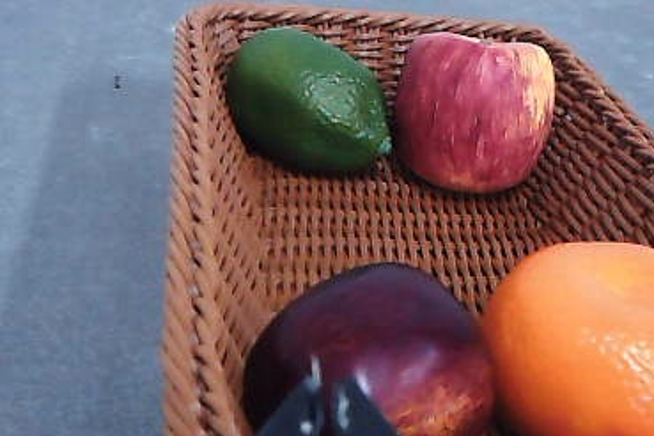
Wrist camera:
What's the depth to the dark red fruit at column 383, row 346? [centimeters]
The camera is 20.2 centimeters from the dark red fruit at column 383, row 346.
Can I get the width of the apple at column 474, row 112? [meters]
Maybe 0.068 meters.
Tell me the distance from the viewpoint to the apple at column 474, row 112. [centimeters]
33.5 centimeters.
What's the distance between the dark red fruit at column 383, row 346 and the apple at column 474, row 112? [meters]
Roughly 0.160 meters.
